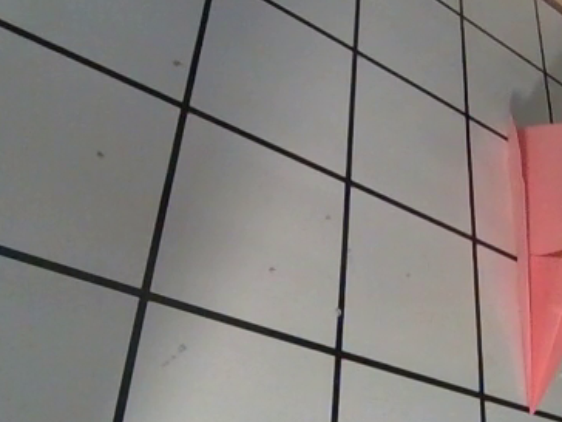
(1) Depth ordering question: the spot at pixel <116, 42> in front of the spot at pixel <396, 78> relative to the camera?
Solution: yes
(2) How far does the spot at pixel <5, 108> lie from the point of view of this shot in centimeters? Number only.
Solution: 25.2
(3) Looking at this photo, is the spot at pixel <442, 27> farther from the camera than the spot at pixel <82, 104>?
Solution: yes
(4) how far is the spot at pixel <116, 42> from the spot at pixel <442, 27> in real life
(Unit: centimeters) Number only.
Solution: 26.6
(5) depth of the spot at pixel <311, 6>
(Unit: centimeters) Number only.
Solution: 38.9
